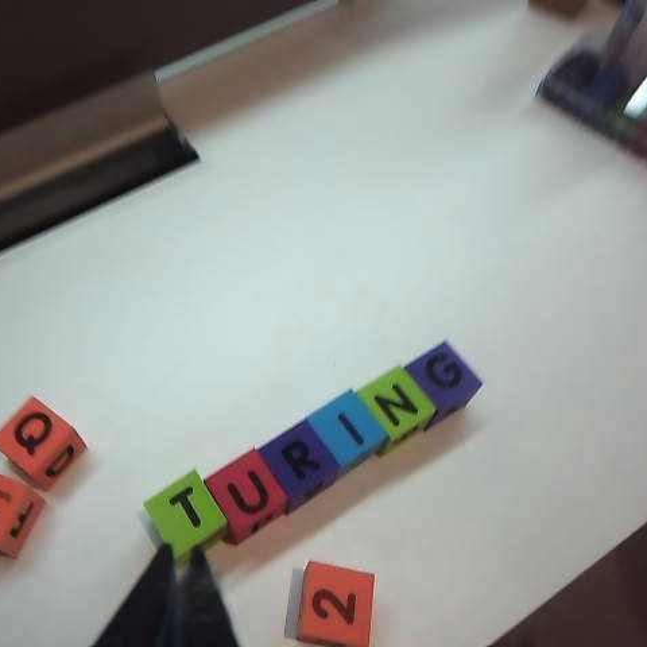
(1) To set a cup down right next to the lime green block located at [183, 511], which side of the image should it go on, right or left?
A) right
B) left
Solution: B
(2) Relative to the lime green block located at [183, 511], is the camera's pointing error a leftward one?
A) yes
B) no
Solution: B
